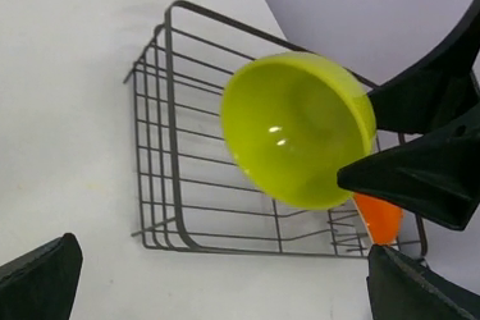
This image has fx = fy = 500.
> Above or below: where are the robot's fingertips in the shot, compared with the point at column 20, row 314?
above
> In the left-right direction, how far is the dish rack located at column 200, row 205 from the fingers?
4.6cm to the left
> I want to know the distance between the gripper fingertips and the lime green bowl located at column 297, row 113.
around 22.2cm
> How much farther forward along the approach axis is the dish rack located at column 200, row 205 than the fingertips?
around 27.5cm
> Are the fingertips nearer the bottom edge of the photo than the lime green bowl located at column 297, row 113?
yes
